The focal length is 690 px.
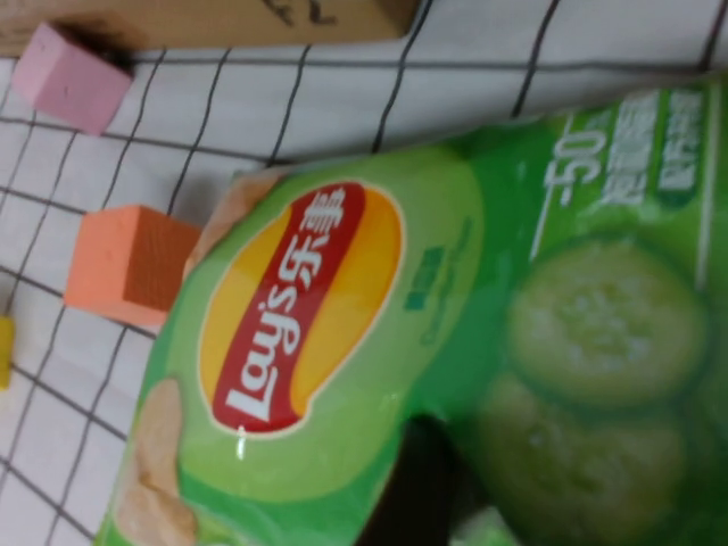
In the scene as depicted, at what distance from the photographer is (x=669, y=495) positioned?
9.2 cm

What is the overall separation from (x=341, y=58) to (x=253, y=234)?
0.361 feet

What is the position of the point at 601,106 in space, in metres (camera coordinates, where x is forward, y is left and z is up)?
(0.130, -0.045, 0.034)

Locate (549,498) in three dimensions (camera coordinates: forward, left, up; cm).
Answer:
(9.9, -2.7, -3.0)

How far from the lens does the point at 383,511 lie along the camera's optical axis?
0.084m

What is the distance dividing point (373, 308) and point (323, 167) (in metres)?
0.061

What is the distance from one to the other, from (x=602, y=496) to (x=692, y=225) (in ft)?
0.138

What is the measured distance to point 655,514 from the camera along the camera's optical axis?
0.092 metres

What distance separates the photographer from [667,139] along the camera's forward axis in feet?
0.377

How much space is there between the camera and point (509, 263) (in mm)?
118

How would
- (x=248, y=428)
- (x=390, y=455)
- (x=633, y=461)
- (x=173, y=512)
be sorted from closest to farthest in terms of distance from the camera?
(x=633, y=461) → (x=390, y=455) → (x=248, y=428) → (x=173, y=512)

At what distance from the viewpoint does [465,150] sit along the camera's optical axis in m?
0.143

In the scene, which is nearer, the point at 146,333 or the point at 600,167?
the point at 600,167

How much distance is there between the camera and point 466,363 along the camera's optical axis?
0.113 meters

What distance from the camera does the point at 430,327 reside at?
12.2 cm

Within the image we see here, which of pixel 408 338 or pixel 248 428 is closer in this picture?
pixel 408 338

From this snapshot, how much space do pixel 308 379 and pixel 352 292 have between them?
1.9 cm

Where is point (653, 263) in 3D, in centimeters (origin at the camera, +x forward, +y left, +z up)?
(10.4, -4.4, 0.4)

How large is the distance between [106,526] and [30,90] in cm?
22.4

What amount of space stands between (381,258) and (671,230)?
55 millimetres

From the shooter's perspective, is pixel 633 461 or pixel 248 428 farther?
pixel 248 428

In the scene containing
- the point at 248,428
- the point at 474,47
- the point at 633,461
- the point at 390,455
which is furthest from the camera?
the point at 474,47

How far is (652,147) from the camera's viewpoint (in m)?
0.116
